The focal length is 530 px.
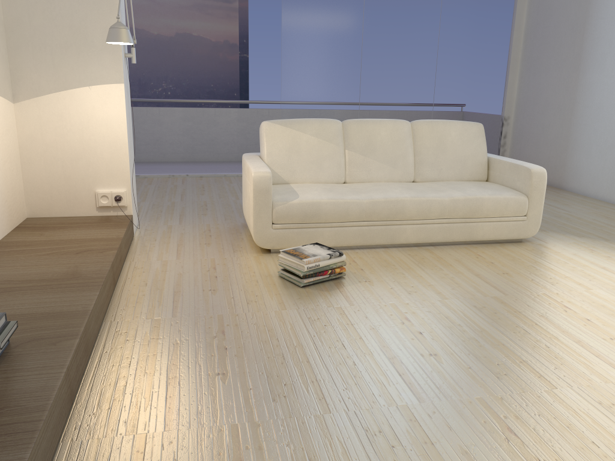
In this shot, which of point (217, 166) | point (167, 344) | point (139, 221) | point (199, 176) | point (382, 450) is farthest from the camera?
point (217, 166)

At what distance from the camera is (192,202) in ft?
16.7

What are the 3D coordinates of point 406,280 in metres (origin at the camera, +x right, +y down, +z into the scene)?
(0.59, 0.29, 3.16)

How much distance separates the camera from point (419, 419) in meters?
1.83

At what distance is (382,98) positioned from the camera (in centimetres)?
671

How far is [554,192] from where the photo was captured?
6020 millimetres

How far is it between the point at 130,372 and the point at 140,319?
50cm

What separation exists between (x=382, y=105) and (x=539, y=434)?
17.9 ft

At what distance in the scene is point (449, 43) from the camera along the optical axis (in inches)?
264

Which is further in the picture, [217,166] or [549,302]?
[217,166]

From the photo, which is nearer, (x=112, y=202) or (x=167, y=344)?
(x=167, y=344)

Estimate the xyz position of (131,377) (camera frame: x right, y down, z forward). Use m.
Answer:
(-0.68, 0.57, 2.06)

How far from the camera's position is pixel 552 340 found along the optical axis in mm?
2443

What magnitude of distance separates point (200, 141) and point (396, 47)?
2.93m

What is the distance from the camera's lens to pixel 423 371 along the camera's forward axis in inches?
84.4

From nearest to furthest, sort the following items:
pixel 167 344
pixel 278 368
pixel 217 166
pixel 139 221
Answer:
pixel 278 368 → pixel 167 344 → pixel 139 221 → pixel 217 166

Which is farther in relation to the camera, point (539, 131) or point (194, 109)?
point (194, 109)

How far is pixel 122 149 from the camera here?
3.75 metres

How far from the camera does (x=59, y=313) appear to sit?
222 cm

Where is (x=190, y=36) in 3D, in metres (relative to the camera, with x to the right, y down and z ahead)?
(-2.57, -4.27, 11.72)

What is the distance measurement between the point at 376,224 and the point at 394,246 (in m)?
0.24

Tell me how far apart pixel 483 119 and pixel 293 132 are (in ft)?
13.0

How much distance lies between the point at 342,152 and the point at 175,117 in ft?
12.8
